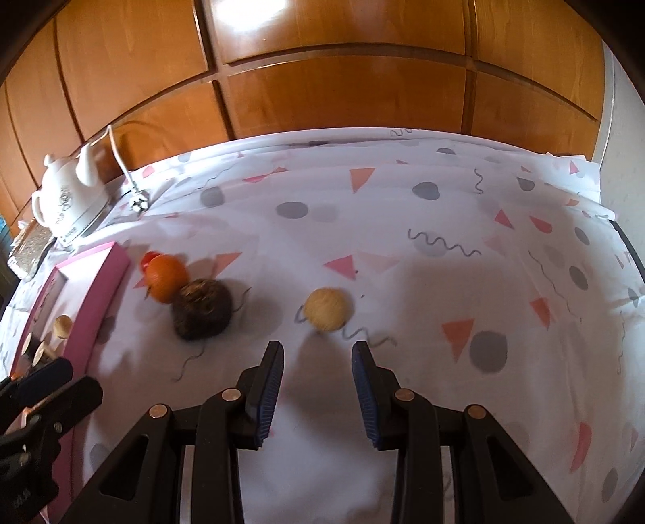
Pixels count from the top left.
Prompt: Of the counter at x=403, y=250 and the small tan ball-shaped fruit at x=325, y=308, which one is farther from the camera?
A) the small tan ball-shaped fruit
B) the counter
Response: B

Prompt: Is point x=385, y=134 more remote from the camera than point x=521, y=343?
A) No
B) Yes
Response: B

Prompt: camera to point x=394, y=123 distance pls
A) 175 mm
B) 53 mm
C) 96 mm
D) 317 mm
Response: D

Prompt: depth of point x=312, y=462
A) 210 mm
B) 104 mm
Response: B

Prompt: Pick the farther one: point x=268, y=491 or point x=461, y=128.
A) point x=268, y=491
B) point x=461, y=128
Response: B

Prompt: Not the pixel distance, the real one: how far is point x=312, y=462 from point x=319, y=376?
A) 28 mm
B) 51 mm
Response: B

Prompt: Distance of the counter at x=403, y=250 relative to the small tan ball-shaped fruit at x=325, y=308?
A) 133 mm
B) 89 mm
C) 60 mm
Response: B

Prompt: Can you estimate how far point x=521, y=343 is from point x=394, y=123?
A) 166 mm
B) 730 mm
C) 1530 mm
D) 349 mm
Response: D

